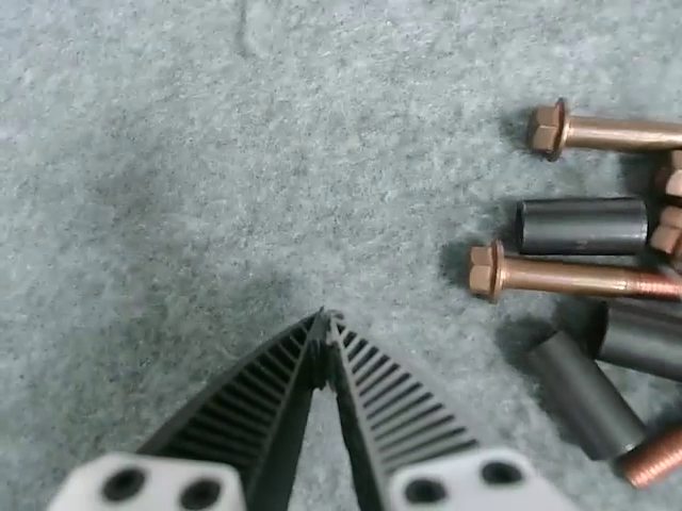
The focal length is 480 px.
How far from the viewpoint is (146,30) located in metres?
0.23

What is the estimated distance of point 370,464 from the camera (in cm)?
8.0

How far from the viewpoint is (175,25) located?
224mm

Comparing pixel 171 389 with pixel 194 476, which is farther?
pixel 171 389

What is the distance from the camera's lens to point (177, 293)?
0.18 meters

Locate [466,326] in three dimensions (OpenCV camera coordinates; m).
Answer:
(0.042, 0.023, 0.161)

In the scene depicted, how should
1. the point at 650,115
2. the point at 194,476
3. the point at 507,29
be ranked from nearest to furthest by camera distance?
the point at 194,476 → the point at 650,115 → the point at 507,29

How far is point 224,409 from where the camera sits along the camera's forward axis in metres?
0.09

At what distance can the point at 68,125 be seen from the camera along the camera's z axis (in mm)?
220

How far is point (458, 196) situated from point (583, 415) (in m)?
0.08

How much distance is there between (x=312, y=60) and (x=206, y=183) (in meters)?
0.07

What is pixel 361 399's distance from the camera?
0.10 m

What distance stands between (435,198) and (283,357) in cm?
9.1

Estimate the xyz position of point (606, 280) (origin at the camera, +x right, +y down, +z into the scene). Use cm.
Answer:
(8.0, 0.7, 14.5)

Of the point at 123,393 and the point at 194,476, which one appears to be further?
the point at 123,393

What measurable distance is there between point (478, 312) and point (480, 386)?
2.4cm

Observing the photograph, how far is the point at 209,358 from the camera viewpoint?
0.574ft

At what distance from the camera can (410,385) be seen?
0.10m

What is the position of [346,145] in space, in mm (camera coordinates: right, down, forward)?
(2, -44, 188)

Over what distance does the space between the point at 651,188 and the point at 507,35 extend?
0.08 m

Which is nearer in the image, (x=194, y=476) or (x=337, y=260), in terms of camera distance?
(x=194, y=476)

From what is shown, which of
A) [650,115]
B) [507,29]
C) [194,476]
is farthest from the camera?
[507,29]

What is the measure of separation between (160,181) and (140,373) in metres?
0.08
